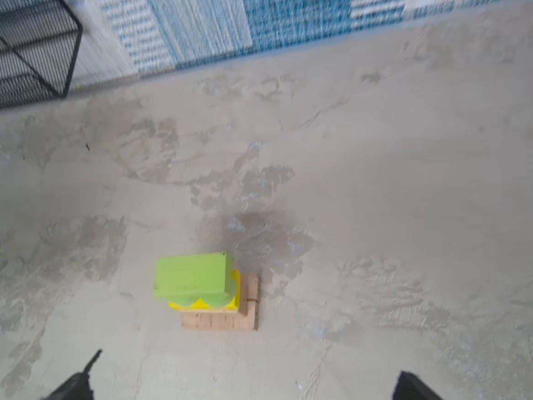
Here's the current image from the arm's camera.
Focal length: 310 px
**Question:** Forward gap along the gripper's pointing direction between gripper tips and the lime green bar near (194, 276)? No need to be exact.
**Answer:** Looks like 0.13 meters.

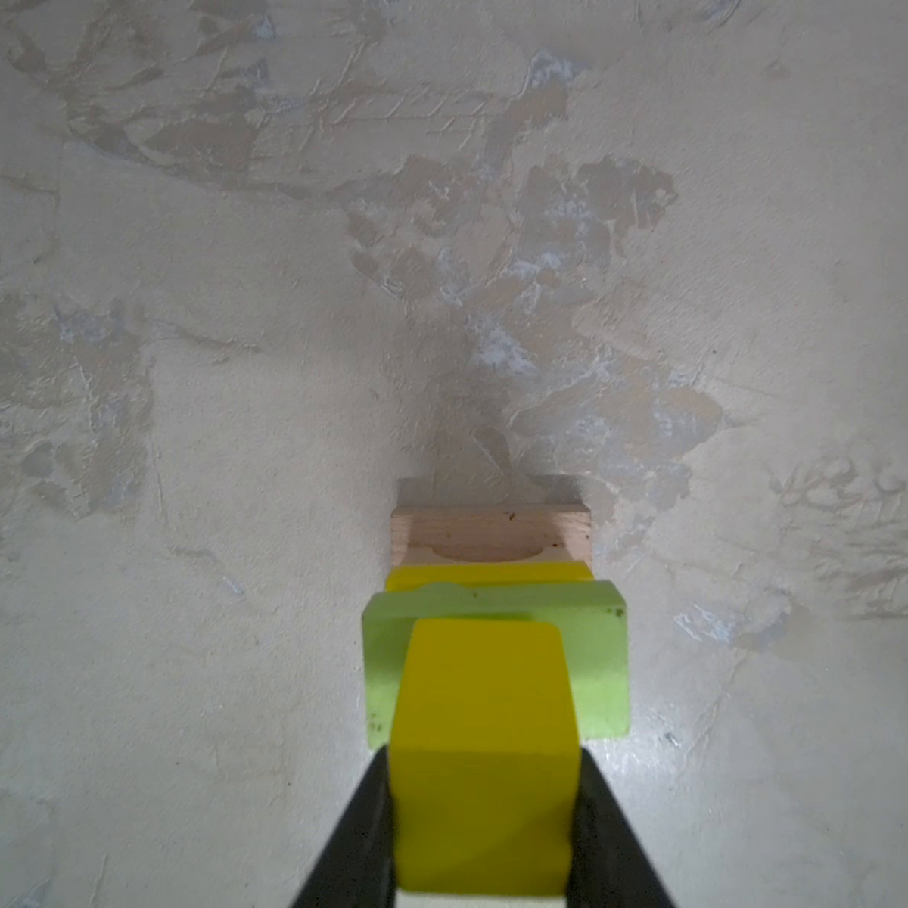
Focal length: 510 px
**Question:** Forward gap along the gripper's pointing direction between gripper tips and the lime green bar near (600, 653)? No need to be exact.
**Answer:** Looks like 0.02 meters.

